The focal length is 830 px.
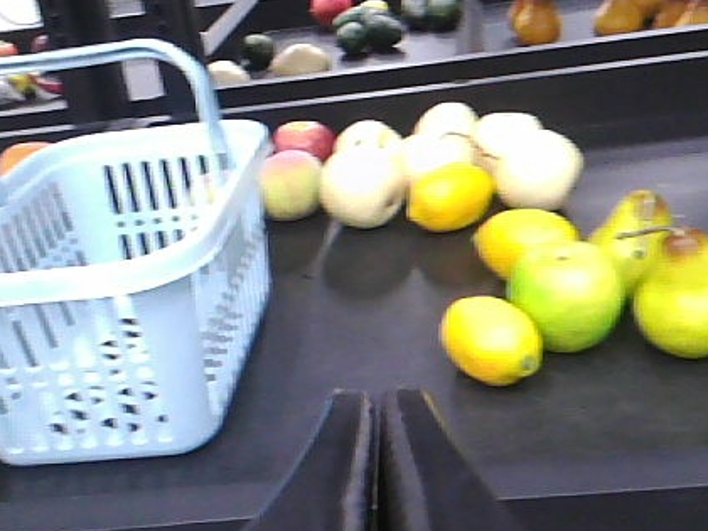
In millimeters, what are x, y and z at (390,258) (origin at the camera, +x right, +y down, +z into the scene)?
(34, -6, 779)

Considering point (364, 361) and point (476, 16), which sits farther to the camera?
point (476, 16)

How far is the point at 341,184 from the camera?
0.81 metres

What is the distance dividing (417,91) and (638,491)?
2.369 ft

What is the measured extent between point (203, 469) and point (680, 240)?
34.4cm

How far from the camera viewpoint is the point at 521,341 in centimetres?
54.8

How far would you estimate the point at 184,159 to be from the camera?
0.74 metres

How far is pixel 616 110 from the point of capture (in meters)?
1.01

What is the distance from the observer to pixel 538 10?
1334mm

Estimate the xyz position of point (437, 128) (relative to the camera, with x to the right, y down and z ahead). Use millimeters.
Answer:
(90, -148, 899)

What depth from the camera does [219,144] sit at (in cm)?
57.9

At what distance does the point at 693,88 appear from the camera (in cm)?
99.5

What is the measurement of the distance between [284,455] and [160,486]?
0.08 meters

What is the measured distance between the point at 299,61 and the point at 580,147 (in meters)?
0.51

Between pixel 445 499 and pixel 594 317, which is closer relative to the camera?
pixel 445 499

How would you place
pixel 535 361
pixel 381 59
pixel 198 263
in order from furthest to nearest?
pixel 381 59, pixel 535 361, pixel 198 263

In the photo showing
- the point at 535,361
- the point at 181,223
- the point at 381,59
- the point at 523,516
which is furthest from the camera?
the point at 381,59

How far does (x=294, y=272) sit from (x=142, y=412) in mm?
277

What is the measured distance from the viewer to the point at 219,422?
574mm

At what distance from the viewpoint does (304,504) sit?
0.281ft

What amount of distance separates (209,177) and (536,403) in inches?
13.41

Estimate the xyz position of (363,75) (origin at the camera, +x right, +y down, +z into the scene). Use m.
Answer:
(0.012, -0.257, 1.121)

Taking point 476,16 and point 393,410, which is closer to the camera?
point 393,410
